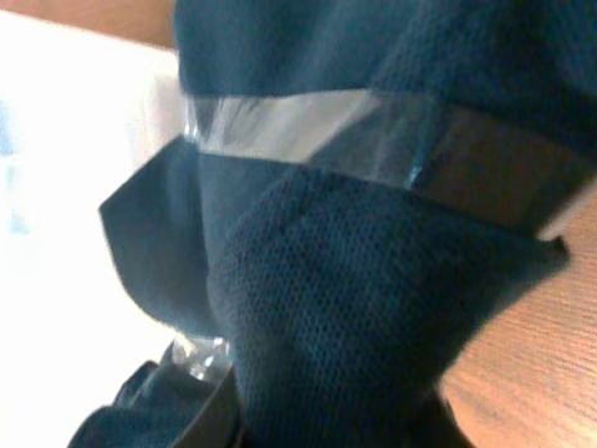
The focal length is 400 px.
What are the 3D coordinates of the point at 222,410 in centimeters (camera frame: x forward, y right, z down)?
(6.5, -1.2, 3.0)

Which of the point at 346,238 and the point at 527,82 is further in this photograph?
the point at 527,82

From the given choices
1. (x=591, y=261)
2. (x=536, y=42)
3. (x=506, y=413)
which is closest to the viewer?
(x=536, y=42)

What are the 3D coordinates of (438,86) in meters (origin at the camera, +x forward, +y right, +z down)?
(0.099, 0.035, -0.034)

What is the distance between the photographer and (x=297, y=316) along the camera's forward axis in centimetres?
7.2

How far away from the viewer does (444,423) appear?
61 millimetres

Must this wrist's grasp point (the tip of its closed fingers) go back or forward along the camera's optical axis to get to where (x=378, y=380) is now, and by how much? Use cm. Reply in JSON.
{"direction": "back", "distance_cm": 2.9}

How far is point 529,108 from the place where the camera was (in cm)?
9.9

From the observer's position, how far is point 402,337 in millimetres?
68

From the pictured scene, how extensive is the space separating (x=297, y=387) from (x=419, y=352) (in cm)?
2.1

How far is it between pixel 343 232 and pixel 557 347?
123 mm

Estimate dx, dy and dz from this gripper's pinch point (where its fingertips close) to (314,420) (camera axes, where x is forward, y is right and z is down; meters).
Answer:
(-0.030, 0.002, -0.003)

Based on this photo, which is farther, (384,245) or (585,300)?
(585,300)

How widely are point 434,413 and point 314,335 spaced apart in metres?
0.023

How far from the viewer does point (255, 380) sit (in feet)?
0.231

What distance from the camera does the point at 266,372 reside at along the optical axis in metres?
0.070

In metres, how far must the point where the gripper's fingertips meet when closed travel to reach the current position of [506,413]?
0.124

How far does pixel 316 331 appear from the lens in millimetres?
70

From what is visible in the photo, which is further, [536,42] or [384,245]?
[536,42]

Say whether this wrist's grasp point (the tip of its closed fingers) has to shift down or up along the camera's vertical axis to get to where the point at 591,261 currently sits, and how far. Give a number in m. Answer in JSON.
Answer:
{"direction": "up", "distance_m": 0.021}

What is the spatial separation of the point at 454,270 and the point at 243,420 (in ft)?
0.147

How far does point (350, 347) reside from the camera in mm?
67

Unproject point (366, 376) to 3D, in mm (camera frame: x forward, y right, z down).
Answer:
(66, 11, 25)

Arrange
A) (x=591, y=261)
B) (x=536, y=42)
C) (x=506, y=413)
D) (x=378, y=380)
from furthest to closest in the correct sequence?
1. (x=506, y=413)
2. (x=591, y=261)
3. (x=536, y=42)
4. (x=378, y=380)

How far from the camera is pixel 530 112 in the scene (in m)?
0.100

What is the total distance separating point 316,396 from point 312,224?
3.2 centimetres
